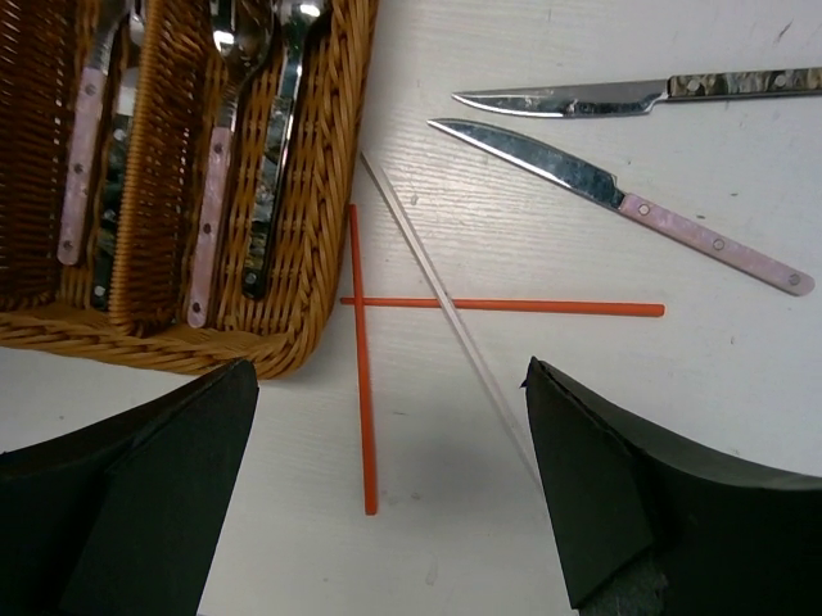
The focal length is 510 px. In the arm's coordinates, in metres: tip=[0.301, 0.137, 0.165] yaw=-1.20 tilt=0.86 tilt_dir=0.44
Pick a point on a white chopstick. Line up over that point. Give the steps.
White chopstick: pixel (441, 294)
Where the gripper would land: (423, 335)
Error right in the image ≈ 0.011 m
Error up in the image ≈ 0.025 m
Image right, in the arm's axes = (cos(yaw), sin(yaw)) = (cos(-1.20), sin(-1.20)) = (0.362, -0.932)
Image up, in the arm's axes = (-sin(yaw), cos(yaw)) = (0.932, 0.362)
Move = error right × image right + error up × image up = 0.011 × (0.362, -0.932) + 0.025 × (0.932, 0.362) = (0.027, -0.001) m
Target = tip + move = (0.301, 0.137) + (0.027, -0.001) = (0.328, 0.136) m
Distance to move = √(0.027² + (-0.001)²) = 0.027 m
Lined up to begin with (within 0.02 m)? 0.027 ≥ 0.02, so no
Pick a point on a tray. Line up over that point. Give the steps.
Tray: pixel (308, 295)
Where the gripper would land: (423, 335)
Error right in the image ≈ -0.052 m
Error up in the image ≈ 0.023 m
Image right, in the arm's axes = (cos(yaw), sin(yaw)) = (cos(-1.20), sin(-1.20)) = (0.362, -0.932)
Image up, in the arm's axes = (-sin(yaw), cos(yaw)) = (0.932, 0.362)
Move = error right × image right + error up × image up = -0.052 × (0.362, -0.932) + 0.023 × (0.932, 0.362) = (0.003, 0.057) m
Target = tip + move = (0.301, 0.137) + (0.003, 0.057) = (0.304, 0.194) m
Distance to move = √(0.003² + 0.057²) = 0.057 m
Lined up to begin with (within 0.02 m)? 0.057 ≥ 0.02, so no
